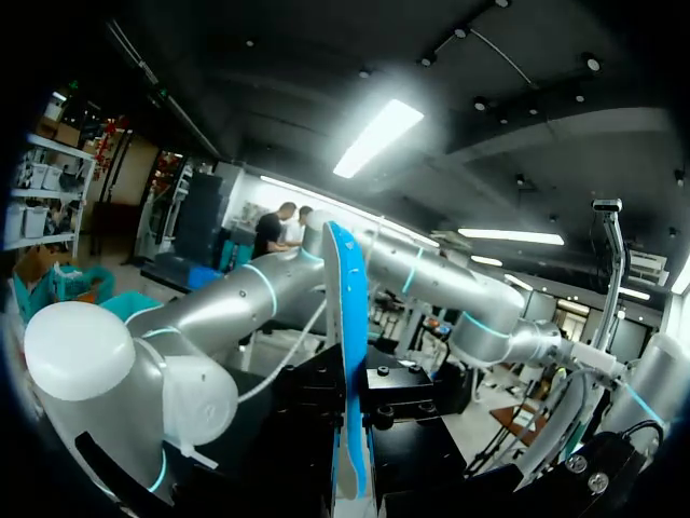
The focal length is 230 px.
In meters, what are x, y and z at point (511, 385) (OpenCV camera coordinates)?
(2.659, 2.003, 2.683)

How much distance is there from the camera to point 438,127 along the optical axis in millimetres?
2176

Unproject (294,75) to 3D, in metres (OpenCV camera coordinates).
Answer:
(-0.664, -2.239, 1.931)

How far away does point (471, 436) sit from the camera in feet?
4.95

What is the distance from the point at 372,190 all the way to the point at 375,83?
2.43m

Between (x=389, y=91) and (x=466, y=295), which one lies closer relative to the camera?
(x=466, y=295)

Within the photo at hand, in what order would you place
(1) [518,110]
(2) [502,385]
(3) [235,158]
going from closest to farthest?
(1) [518,110] < (2) [502,385] < (3) [235,158]

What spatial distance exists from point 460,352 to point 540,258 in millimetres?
5212

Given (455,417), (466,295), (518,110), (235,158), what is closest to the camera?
(466,295)

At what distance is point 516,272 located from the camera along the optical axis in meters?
4.67

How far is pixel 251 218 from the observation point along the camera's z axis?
4246mm

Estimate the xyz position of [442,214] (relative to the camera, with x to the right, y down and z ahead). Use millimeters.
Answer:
(1921, -1064, 4447)

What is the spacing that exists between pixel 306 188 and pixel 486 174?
332.8 cm

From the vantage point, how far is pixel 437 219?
4.89m

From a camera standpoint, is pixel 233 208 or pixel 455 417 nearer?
pixel 455 417

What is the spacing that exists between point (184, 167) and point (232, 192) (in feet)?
4.11

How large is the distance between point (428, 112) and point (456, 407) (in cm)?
318.0

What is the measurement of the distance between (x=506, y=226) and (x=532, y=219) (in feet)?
2.00

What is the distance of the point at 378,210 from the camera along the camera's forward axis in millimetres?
4685

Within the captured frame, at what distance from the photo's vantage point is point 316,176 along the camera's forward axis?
439.6 centimetres

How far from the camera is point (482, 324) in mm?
401

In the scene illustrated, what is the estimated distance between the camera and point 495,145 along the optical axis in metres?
1.67

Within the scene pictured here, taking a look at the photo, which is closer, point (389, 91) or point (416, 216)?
point (389, 91)
